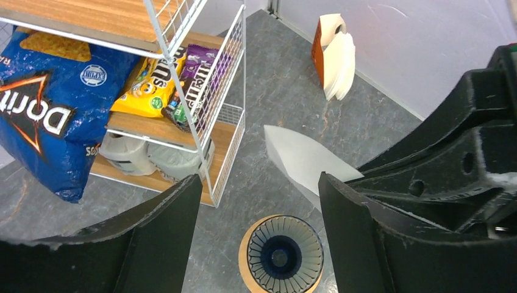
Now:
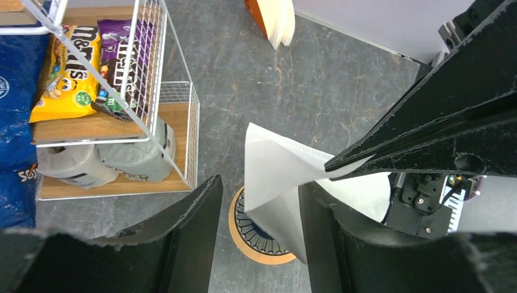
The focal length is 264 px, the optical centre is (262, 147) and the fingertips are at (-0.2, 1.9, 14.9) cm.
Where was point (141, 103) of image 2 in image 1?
[201, 120]
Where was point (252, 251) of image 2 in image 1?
[253, 283]
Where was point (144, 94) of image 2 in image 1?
[206, 114]
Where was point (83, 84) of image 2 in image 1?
[161, 91]
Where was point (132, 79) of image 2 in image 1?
[202, 98]
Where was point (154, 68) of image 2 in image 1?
[220, 93]
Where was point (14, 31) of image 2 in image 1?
[141, 53]
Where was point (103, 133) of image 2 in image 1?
[162, 136]
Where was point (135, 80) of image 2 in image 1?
[203, 100]
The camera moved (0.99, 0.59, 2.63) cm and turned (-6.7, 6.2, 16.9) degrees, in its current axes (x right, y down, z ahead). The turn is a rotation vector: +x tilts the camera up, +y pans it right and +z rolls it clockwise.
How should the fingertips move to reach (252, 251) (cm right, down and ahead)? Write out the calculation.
Same point in image 1: (253, 283)
Lens distortion: small
Corrected for the turn = (253, 283) rotated by (6.7, -6.2, -16.9) degrees = (260, 248)
Parallax in x = 260 - 252 = 8 px, too small to triangulate
Depth by eye: about 34.4 cm
Right of the camera: about -1.4 cm
Down from the camera: about 13.7 cm
Offset = (right, down, depth) - fingertips = (-1.4, 13.7, 34.4) - (-0.2, 1.9, 14.9) = (-1.2, 11.8, 19.5) cm
Between the fingers? no
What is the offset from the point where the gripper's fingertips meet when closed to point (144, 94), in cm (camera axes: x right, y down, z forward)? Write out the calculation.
Same point in image 1: (206, 114)
Lens distortion: small
Corrected for the turn = (206, 114) rotated by (6.7, -6.2, -16.9) degrees = (162, 104)
Parallax in x = 162 - 144 = 18 px
Pixels from centre = 162 - 262 = -100 px
Depth = (focal length * move right - pixels from centre * move ahead) / parallax = (264 * 0.99 - (-100) * 2.63) / 18 = (261.36 - (-263)) / 18 = 524.36 / 18 = 29.1 cm
Right of the camera = (x - centre x) * depth / focal length = (144 - 262) * 29.1 / 264 = -13.0 cm
Down from the camera = (y - centre y) * depth / focal length = (94 - 147) * 29.1 / 264 = -5.8 cm
Offset = (right, down, depth) - fingertips = (-13.0, -5.8, 29.1) - (-0.2, 1.9, 14.9) = (-12.8, -7.7, 14.2) cm
Between the fingers? no
